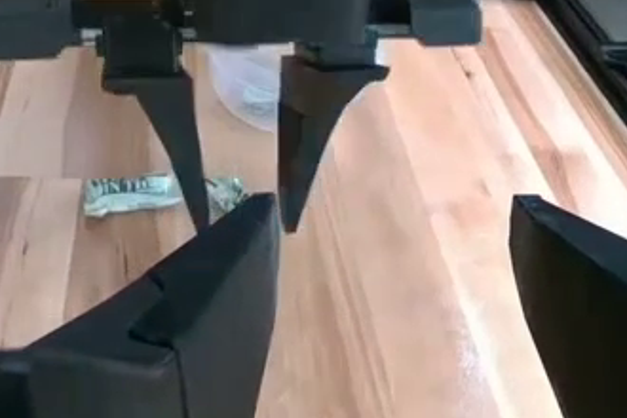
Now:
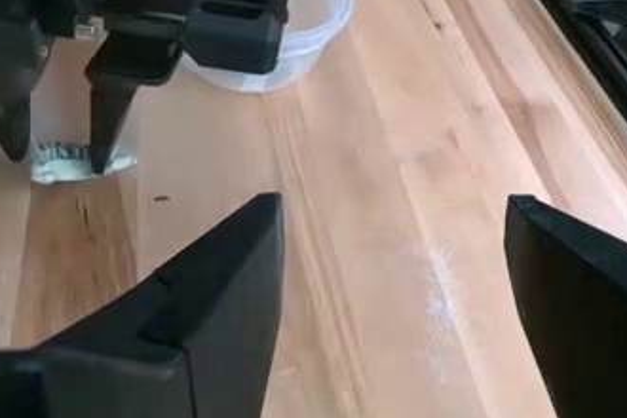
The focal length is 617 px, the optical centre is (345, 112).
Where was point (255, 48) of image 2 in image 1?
moved
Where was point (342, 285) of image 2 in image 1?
[375, 337]
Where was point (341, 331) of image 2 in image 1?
[373, 383]
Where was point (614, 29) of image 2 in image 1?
out of view
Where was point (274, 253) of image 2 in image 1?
on the gripper
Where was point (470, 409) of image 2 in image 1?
out of view
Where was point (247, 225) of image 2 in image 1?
on the gripper
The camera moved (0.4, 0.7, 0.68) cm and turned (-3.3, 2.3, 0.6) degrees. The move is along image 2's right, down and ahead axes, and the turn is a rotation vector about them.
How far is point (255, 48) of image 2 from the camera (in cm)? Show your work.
Match in image 1: it moved, so can't triangulate
Estimated depth ≈ 21.4 cm
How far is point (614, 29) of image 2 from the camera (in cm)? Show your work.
Match in image 1: out of view, so can't triangulate
Estimated depth ≈ 47.5 cm
